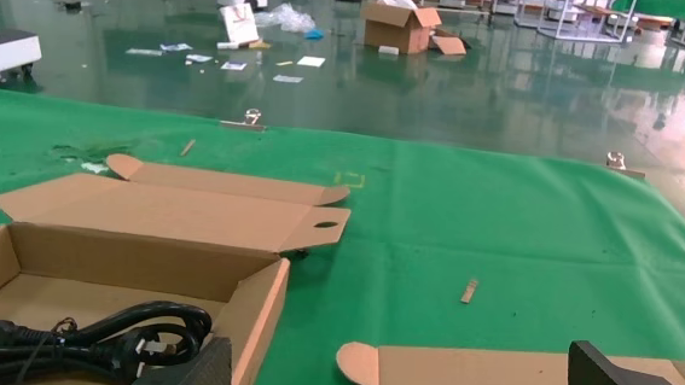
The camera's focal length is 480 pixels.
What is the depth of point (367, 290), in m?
0.44
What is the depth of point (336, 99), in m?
3.13
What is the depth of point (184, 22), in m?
4.50
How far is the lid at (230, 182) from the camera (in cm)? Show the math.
Actual size ≈ 28.9 cm
Opposite edges: (108, 165), (342, 199)
Size in the image = √((342 − 108)² + (199 − 165)²) = 236 px
Depth = focal length × actual size / size in the image = 480 × 28.9 / 236 = 58.8 cm
